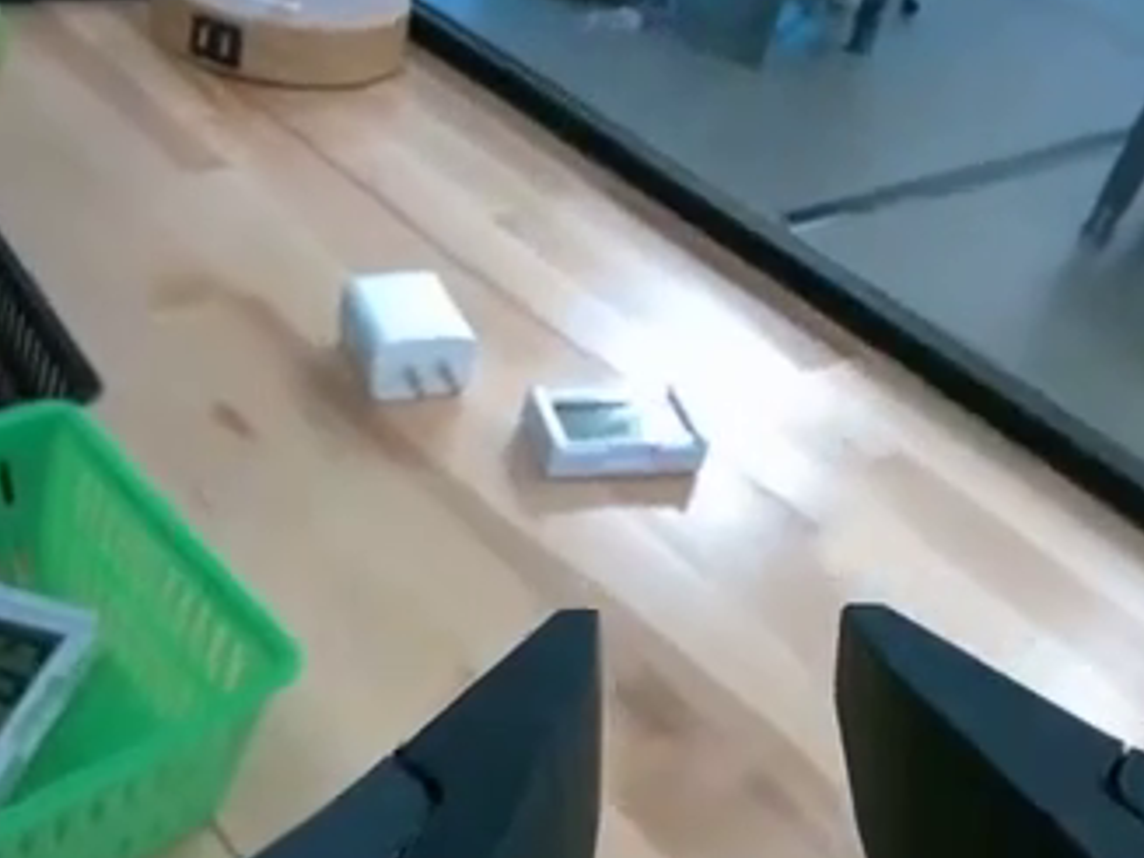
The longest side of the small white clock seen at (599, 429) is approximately 2.5in.
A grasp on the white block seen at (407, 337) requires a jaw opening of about 2.0in.
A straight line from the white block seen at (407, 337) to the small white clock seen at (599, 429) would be 3.0in long.
